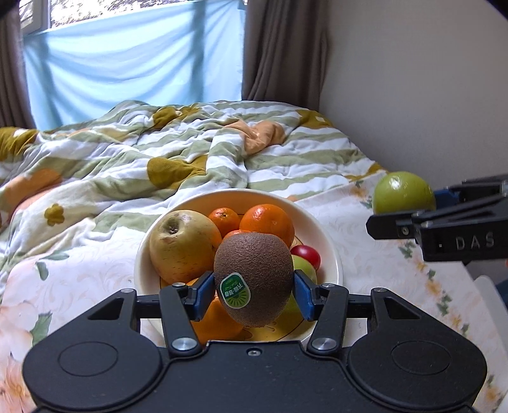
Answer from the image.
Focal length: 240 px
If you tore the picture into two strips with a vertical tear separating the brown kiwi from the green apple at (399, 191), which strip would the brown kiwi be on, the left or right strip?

left

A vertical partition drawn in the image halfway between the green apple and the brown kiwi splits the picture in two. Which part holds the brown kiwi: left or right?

left

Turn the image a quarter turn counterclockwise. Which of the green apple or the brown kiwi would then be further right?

the brown kiwi

